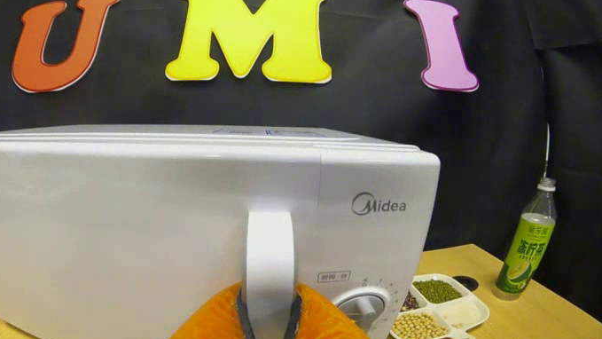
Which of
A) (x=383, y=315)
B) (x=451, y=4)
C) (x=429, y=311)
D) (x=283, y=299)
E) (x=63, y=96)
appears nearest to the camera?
(x=283, y=299)

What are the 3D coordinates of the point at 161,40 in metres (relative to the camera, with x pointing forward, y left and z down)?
(0.476, 0.281, -0.303)

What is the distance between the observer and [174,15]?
1.558ft

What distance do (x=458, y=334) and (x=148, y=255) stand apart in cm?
33.1

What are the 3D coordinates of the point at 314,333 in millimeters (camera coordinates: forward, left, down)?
(91, -7, 70)

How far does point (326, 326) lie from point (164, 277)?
0.286 ft

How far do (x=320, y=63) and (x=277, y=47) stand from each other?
0.095m

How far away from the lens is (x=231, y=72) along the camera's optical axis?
518 millimetres

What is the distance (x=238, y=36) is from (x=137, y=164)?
1.649ft

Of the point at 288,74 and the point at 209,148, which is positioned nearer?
the point at 209,148

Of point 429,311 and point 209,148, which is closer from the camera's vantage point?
point 209,148

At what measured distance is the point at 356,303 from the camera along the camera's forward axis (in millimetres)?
147

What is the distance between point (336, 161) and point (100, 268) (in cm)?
14.3

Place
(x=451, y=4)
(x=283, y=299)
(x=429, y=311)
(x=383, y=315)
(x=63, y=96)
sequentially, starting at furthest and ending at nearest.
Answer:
(x=451, y=4) > (x=63, y=96) > (x=429, y=311) > (x=383, y=315) > (x=283, y=299)

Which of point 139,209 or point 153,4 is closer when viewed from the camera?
point 139,209

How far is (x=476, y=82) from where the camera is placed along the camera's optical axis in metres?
0.558

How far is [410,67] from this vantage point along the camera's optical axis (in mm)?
558

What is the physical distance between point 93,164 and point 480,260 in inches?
23.26

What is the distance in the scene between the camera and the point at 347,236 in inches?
5.54

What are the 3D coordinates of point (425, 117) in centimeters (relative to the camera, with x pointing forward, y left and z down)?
(56.4, -27.1, -12.5)

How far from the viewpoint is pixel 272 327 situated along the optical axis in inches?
4.61

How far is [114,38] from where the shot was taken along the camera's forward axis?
0.444 metres

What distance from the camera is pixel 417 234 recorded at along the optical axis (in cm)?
15.1
